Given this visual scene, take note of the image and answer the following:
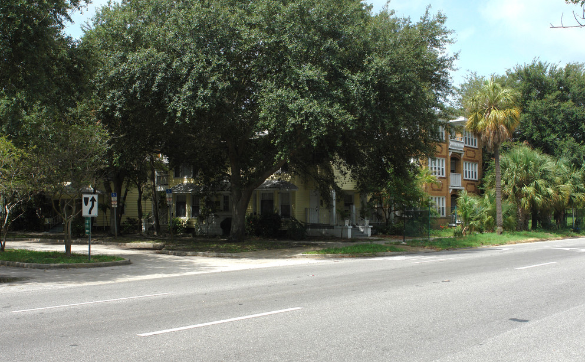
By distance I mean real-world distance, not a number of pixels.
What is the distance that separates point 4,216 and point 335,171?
65.4 ft

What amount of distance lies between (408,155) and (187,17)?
39.9 feet

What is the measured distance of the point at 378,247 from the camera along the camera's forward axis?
72.2ft

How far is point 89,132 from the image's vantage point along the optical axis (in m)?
17.8

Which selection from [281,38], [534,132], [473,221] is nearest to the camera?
[281,38]

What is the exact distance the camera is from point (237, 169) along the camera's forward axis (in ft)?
82.0

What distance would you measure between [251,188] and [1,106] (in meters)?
14.6

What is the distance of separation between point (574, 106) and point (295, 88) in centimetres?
3330

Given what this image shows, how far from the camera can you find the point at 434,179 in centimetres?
3457

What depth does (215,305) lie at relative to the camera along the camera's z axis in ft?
29.0

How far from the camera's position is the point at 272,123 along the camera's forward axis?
715 inches

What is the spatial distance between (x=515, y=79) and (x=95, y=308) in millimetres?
44685

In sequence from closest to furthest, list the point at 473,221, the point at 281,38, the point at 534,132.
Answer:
the point at 281,38
the point at 473,221
the point at 534,132

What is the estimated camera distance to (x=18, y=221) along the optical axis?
43.8 metres

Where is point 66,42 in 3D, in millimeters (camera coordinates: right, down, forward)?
(-8319, -5114, 18636)

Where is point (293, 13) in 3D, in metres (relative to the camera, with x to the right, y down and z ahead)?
(0.03, -6.25, 18.84)

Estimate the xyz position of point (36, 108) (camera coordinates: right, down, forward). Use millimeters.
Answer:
(-11493, -3237, 22748)

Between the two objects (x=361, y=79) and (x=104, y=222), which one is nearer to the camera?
(x=361, y=79)

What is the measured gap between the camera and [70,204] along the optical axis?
786 inches

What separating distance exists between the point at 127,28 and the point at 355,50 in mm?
9326

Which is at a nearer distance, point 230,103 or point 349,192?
point 230,103

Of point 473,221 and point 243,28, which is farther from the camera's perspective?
point 473,221

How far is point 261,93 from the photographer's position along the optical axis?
62.0 feet
